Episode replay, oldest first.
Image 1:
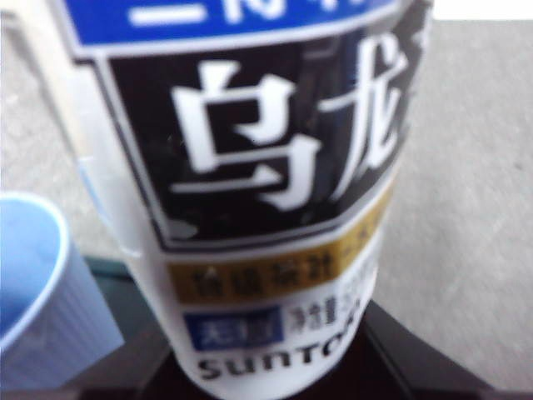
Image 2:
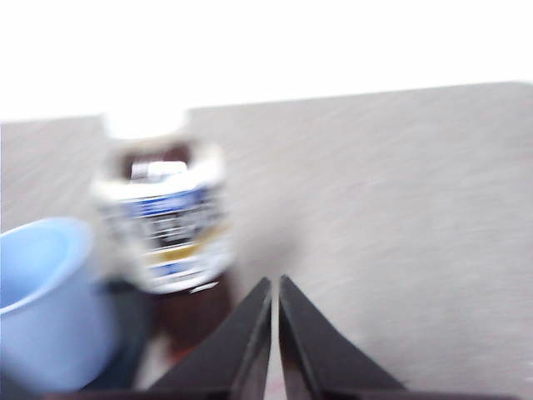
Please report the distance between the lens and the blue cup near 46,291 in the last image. about 22.3 centimetres
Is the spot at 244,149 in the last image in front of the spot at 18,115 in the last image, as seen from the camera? yes
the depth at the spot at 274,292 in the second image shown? about 34.7 centimetres
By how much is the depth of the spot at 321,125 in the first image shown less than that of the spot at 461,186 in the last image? 41.0 centimetres
